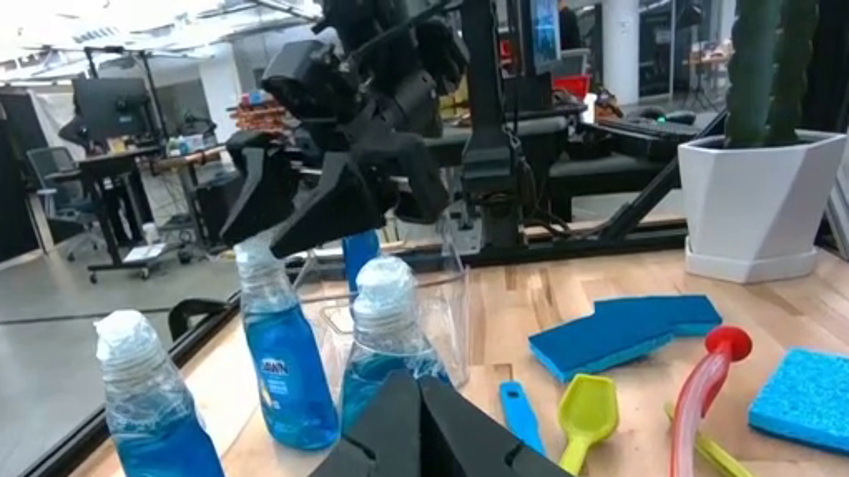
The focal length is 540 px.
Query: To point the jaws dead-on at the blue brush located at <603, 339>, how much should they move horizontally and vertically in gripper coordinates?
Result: The alignment correction needed for the blue brush located at <603, 339> in the gripper frame is 183 millimeters to the right and 126 millimeters down.
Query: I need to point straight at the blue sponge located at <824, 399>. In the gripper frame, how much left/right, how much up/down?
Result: The gripper should go 276 millimeters to the right and 116 millimeters down.
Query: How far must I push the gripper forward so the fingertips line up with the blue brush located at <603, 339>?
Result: Approx. 319 millimeters.
